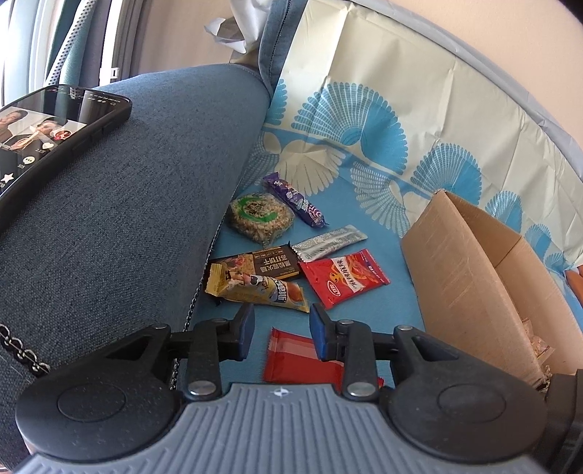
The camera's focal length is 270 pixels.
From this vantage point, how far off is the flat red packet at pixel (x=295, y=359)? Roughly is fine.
232 mm
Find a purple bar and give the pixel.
(x=295, y=199)
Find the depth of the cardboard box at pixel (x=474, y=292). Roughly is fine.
256 mm
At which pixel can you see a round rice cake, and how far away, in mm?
(x=261, y=217), 354 mm
